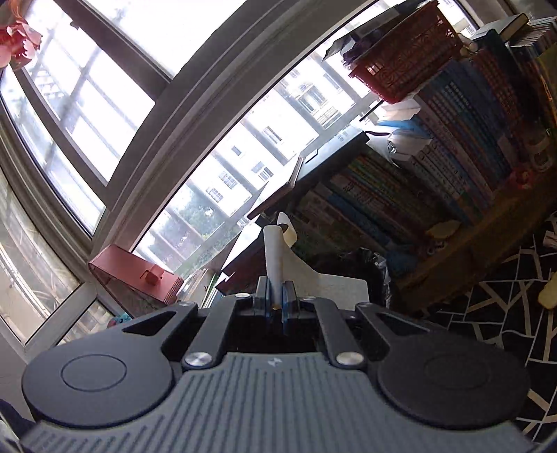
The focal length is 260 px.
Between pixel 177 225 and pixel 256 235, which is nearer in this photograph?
pixel 256 235

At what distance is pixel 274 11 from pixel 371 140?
0.28 m

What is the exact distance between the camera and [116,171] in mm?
517

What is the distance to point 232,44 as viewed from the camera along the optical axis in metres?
0.37

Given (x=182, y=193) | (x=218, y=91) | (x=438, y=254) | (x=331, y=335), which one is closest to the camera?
(x=331, y=335)

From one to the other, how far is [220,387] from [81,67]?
2.833 feet

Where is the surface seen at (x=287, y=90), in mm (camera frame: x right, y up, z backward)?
(24, 298, -520)

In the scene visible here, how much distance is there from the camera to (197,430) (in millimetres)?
35

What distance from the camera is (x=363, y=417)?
0.04m

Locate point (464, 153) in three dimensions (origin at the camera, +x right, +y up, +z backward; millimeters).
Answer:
(274, 105, -295)

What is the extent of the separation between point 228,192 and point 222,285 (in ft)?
0.87

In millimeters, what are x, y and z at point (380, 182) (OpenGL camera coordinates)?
(160, 66, -373)

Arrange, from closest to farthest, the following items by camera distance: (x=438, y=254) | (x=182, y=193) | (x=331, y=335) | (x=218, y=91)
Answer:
(x=331, y=335) → (x=438, y=254) → (x=218, y=91) → (x=182, y=193)

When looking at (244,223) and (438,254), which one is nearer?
(438,254)

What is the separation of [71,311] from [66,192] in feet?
1.38

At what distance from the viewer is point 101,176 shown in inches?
21.55

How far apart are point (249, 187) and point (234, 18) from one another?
395mm

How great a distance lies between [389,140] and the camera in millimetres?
356

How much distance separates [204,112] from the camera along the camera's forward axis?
0.46 meters

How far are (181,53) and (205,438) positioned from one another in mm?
593

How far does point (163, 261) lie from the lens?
789 millimetres

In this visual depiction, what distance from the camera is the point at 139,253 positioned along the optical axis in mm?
784

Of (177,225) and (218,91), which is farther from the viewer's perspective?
(177,225)
